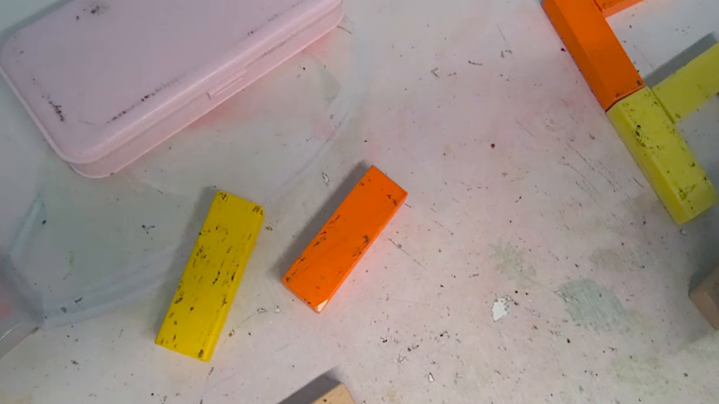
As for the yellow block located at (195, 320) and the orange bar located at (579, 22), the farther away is the orange bar.
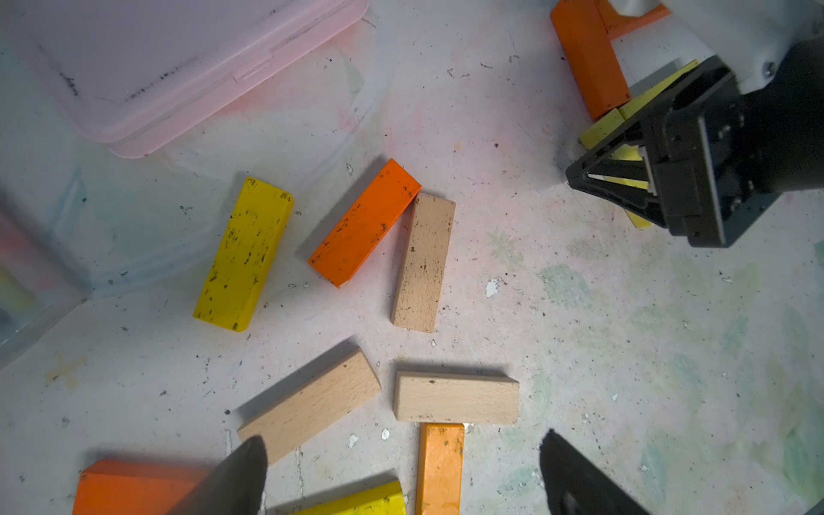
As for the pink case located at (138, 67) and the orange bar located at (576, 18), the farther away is the orange bar.
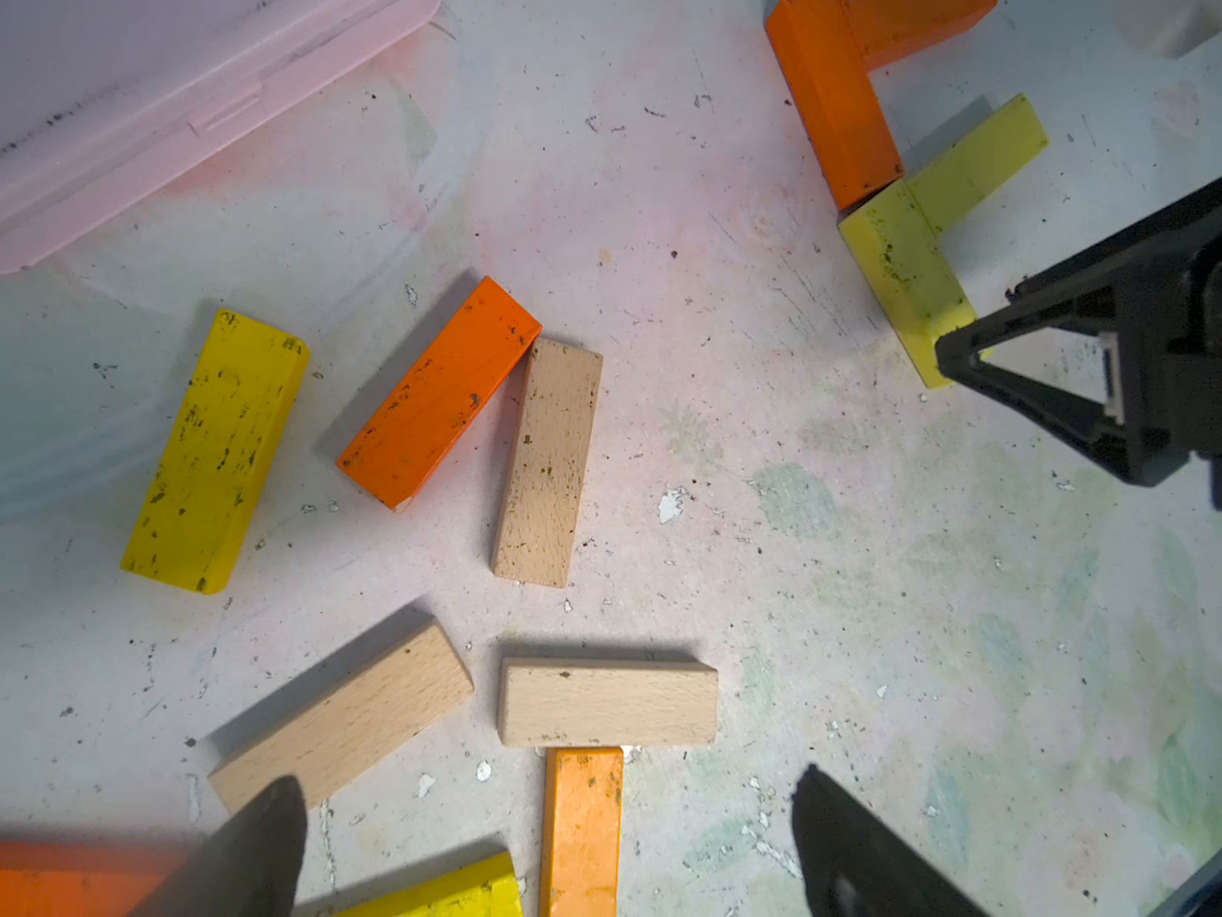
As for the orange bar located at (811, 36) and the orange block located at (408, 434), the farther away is the orange bar.
